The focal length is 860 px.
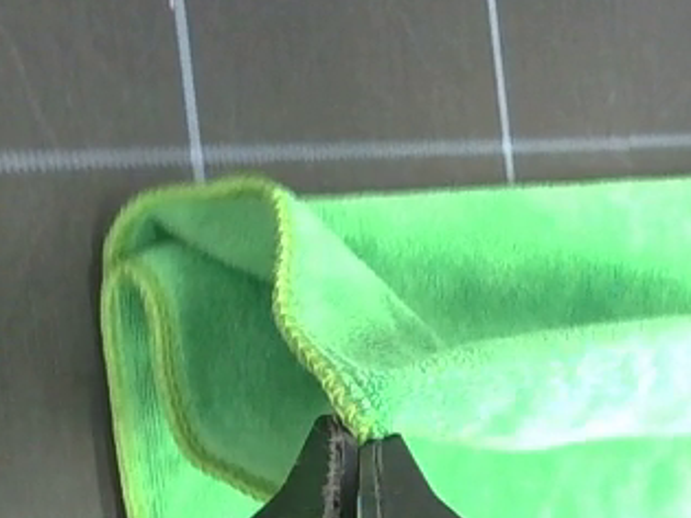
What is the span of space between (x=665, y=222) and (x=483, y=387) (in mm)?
164

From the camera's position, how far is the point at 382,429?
5.46 inches

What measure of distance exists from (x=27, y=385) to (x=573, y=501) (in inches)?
6.77

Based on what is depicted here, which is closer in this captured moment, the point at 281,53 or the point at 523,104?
the point at 281,53

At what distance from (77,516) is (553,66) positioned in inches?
8.08

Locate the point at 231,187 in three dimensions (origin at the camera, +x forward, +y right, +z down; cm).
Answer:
(20.8, -2.7, -1.7)

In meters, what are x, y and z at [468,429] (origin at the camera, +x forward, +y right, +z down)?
(0.157, 0.023, 0.032)

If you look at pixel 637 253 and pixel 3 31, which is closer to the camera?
pixel 3 31

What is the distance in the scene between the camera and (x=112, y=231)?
22.3 cm

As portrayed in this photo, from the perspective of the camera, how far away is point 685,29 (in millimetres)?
325

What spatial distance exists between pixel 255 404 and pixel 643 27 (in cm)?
20.2

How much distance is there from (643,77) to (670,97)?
0.014m

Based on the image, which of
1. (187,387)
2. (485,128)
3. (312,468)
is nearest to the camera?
(312,468)

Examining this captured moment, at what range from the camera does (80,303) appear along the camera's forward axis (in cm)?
21.9

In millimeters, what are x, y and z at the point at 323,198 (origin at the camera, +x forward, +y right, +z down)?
(251, -6, -17)

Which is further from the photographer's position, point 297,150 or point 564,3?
point 564,3

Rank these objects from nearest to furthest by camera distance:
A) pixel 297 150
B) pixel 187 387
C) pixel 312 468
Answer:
pixel 312 468
pixel 187 387
pixel 297 150

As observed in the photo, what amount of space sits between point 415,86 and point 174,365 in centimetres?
11.6

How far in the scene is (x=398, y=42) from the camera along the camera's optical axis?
268mm

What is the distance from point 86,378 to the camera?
218 millimetres

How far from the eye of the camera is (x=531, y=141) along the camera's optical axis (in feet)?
0.943

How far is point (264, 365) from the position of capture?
0.223 meters

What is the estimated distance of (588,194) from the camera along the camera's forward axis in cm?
28.9
